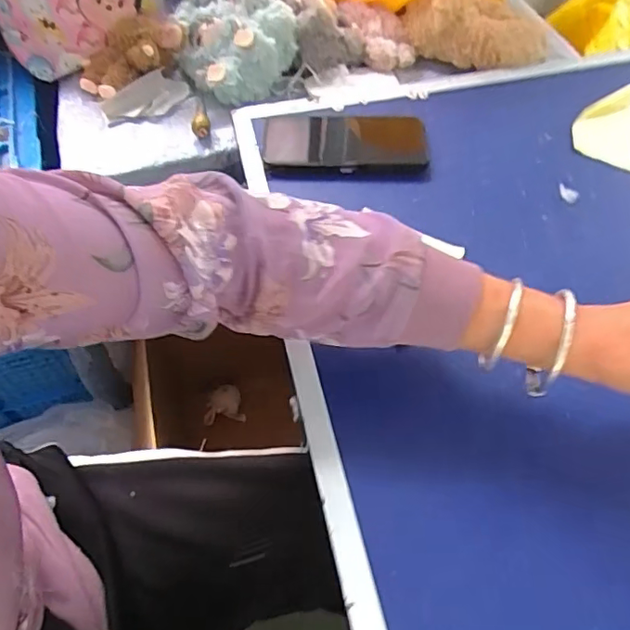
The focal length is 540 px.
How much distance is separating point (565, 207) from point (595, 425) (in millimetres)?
227

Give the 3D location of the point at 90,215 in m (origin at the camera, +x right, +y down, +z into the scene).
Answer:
(-0.114, -0.050, 0.271)

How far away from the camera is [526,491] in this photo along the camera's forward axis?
378mm

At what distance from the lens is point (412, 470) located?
1.267ft

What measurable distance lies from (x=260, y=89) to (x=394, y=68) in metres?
0.181

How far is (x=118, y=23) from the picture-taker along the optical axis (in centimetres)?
62.8

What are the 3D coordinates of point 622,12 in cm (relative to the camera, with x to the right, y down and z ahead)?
(46.9, -46.3, 86.5)

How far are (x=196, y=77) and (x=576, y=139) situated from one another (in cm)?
42.2

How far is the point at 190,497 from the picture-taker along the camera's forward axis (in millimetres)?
453

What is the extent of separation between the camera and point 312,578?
17.24 inches

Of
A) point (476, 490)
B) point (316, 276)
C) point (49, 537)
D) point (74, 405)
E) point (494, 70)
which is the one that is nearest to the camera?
point (316, 276)

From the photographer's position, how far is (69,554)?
1.391 feet

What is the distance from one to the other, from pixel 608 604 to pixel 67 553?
1.279ft

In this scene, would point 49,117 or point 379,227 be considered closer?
point 379,227

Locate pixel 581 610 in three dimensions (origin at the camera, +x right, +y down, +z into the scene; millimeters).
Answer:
(163, 182, 336)

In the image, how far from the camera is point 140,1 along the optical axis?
63.3 cm

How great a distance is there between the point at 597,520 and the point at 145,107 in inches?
23.39

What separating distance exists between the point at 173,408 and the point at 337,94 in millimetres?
642

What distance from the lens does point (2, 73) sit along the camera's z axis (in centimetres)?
66.1

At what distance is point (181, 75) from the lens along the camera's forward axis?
2.170ft

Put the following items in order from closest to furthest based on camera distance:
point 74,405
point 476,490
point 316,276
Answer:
point 316,276
point 476,490
point 74,405

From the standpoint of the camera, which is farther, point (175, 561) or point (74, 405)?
point (74, 405)

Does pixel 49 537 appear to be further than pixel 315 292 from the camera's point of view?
Yes
